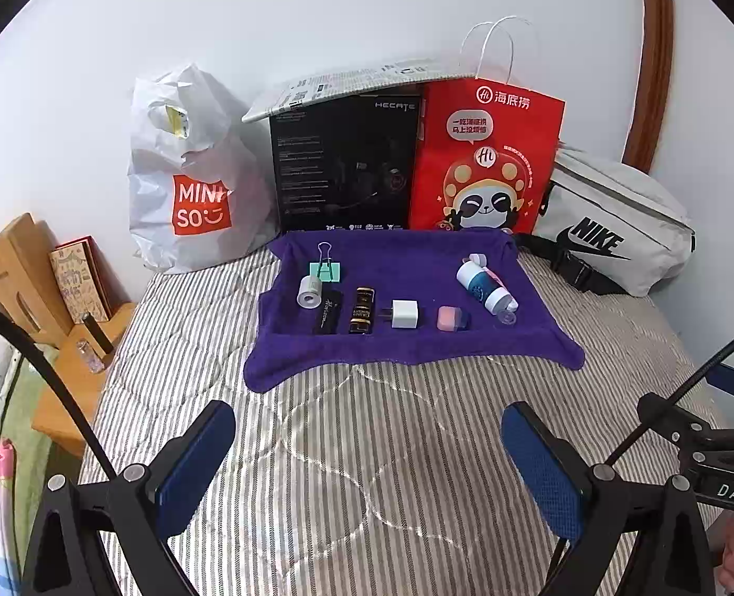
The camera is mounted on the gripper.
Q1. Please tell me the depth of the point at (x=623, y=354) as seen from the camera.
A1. 0.35 m.

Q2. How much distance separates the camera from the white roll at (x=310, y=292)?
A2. 0.38 m.

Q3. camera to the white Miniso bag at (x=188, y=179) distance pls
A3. 0.36 m.

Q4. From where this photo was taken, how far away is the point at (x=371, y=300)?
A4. 0.40 m.

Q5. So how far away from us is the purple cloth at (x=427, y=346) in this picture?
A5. 0.33 m.

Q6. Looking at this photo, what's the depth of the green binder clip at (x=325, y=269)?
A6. 0.43 m.

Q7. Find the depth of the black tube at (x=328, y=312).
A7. 0.38 m.

